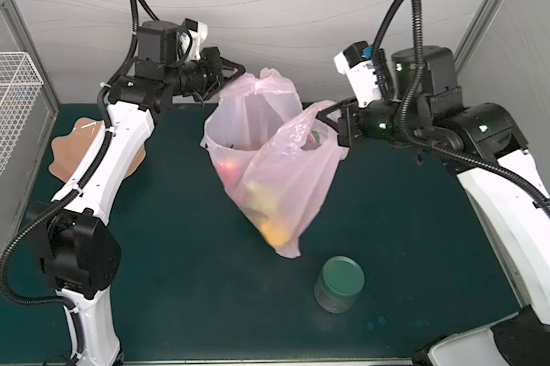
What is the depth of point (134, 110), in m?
0.586
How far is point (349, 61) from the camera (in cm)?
59.6
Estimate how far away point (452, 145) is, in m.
0.448
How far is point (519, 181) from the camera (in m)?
0.416
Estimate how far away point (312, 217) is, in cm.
83.7
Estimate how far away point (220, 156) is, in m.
0.818
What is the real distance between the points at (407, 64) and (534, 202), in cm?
20.1
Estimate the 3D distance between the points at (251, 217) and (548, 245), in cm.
58.0
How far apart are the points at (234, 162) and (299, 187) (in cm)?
15.8
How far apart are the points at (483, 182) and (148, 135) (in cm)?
43.8
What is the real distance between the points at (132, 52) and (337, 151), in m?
0.400
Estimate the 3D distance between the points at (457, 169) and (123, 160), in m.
0.421
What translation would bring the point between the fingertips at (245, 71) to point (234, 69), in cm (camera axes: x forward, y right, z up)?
-1.0, -2.1, 0.1
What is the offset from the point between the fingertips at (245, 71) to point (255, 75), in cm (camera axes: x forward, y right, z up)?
-3.0, 1.8, -1.3
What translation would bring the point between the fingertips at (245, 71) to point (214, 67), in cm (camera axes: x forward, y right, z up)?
-8.3, -5.7, -0.9
